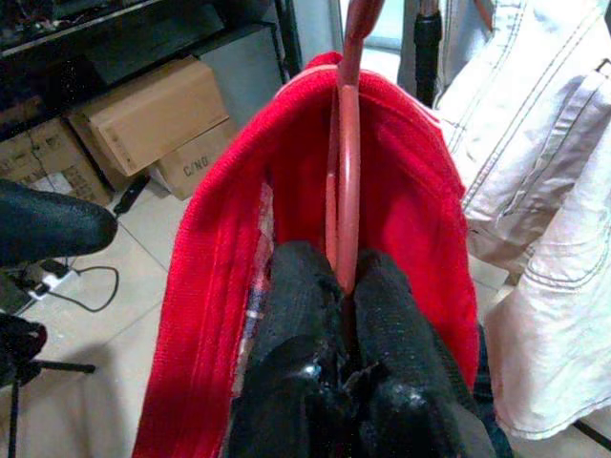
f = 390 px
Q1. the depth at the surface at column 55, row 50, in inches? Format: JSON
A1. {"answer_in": 41.0}

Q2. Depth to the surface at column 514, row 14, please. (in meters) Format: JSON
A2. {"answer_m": 0.293}

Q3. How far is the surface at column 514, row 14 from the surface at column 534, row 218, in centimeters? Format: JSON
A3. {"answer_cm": 17.8}

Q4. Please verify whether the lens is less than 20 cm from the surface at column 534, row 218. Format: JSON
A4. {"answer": false}

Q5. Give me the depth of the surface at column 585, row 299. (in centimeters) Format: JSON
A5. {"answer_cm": 33.6}

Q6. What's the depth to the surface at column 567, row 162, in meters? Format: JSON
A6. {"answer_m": 0.289}

